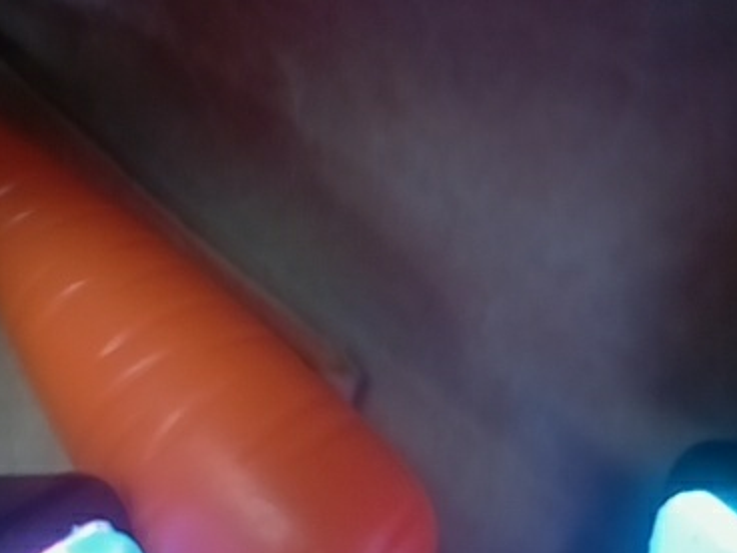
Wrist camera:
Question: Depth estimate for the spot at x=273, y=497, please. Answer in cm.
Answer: Approximately 7.2 cm

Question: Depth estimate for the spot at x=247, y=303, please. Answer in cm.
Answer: Approximately 9.0 cm

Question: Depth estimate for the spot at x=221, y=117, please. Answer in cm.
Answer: Approximately 8.9 cm

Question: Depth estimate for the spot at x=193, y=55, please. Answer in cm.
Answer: Approximately 8.6 cm

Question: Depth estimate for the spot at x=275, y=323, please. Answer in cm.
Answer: Approximately 9.0 cm

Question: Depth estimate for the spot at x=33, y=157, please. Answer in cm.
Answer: Approximately 9.5 cm

